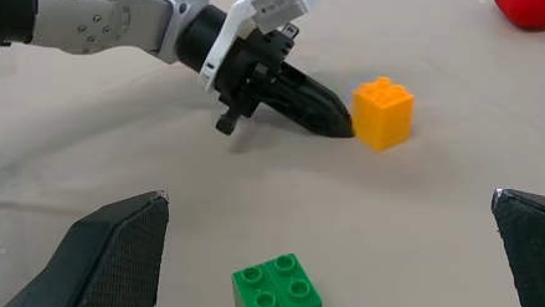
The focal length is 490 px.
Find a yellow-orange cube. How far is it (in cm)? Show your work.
Pixel: (382, 107)
Opposite edges: (380, 150), (384, 78)
Apparent span = √((384 − 380)² + (150 − 78)²) = 72 px
Physical span ≈ 5.2 cm
Depth = focal length × physical span / apparent span = 490 × 5.2 / 72 = 35.4 cm
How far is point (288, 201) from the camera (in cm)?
29.7
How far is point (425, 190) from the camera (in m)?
0.303
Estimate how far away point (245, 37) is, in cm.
32.2
